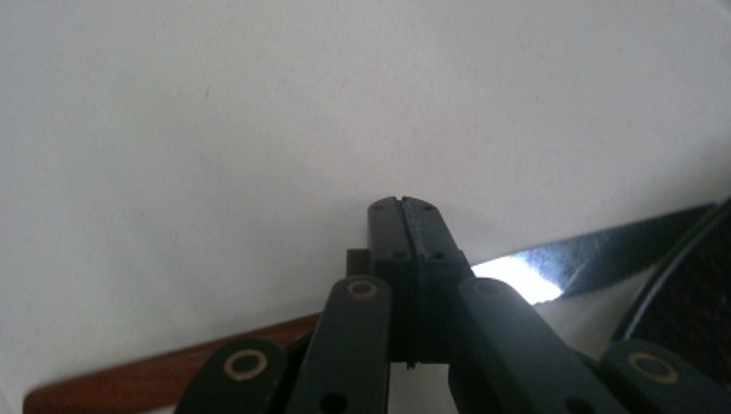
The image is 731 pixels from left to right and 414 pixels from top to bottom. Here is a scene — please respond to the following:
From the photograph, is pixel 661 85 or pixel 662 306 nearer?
pixel 662 306

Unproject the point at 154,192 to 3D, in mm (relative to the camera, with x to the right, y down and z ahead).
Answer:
(-69, -5, 123)

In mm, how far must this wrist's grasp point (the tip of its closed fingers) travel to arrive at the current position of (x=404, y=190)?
14

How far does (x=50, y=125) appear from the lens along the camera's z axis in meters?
0.132

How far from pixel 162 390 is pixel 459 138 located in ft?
0.374

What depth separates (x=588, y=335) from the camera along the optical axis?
92mm

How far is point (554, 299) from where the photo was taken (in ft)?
0.307

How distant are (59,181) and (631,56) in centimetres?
18.8

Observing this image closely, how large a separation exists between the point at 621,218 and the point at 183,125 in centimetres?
13.9

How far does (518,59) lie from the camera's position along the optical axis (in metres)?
0.114

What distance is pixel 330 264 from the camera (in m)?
0.113

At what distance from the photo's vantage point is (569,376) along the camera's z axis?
5.1 cm

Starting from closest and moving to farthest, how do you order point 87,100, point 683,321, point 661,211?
point 683,321 → point 661,211 → point 87,100

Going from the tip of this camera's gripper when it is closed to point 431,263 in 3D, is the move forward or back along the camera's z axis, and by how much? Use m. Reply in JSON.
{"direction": "back", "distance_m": 0.036}

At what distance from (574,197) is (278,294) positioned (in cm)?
9.2

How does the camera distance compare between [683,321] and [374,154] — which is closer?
[683,321]

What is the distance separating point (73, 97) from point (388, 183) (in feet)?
0.385

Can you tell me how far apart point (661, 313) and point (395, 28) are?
0.107 meters

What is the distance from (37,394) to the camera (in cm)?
11.7

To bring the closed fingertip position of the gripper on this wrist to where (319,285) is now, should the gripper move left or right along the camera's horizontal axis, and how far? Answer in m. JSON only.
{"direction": "left", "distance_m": 0.022}

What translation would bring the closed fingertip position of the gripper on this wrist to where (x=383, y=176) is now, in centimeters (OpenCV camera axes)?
(-0.3, -1.8, 0.2)

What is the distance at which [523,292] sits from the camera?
3.88 inches

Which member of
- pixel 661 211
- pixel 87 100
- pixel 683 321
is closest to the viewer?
pixel 683 321

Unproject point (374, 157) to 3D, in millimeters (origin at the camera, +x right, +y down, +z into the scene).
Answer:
(3, -15, 116)

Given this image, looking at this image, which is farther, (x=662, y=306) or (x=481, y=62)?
(x=481, y=62)

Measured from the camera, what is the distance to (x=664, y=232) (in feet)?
0.304

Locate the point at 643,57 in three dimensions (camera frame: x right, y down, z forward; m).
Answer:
(0.082, -0.044, 0.109)
